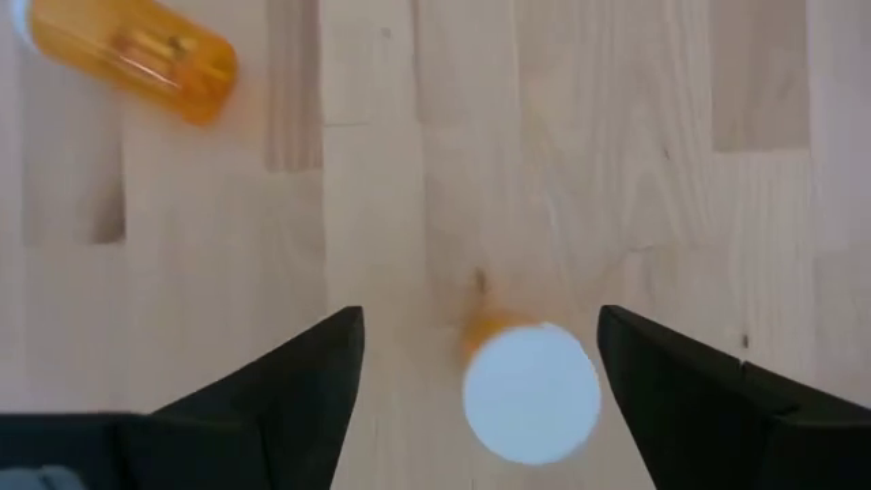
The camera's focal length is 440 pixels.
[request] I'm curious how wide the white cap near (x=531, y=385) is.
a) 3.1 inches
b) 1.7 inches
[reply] b
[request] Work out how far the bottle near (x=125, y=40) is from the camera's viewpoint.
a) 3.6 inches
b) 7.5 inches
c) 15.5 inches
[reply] b
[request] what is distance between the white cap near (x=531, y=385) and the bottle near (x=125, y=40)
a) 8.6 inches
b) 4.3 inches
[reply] a
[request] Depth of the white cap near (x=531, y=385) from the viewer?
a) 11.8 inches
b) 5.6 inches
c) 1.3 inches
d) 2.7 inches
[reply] b
